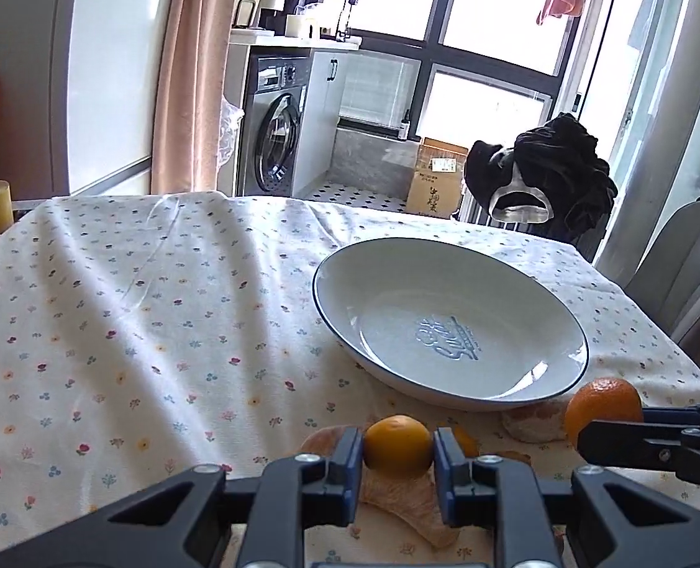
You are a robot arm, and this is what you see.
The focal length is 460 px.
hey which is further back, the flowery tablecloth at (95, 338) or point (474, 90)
I think point (474, 90).

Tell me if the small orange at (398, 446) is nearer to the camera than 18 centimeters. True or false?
True.

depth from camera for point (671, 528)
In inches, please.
I'd say 2.1 inches.

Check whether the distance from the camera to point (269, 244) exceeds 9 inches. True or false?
True.

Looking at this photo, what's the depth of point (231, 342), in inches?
I'd say 12.1 inches.

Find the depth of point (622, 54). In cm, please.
Around 168.2 centimeters.

